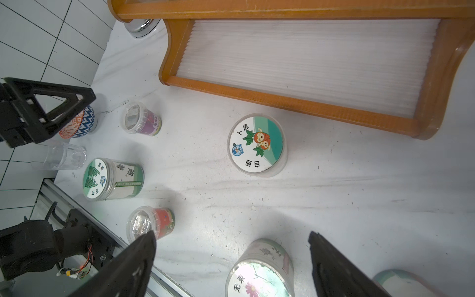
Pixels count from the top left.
Give the horizontal offset in the image from the fingertips to the carrot jar at (257, 145). Report lengths in centimeters. -> 3.5 right
What's the along-axis gap between the gripper tips and the carrot jar at (257, 145), in centimeters? Digits only. -> 14.6
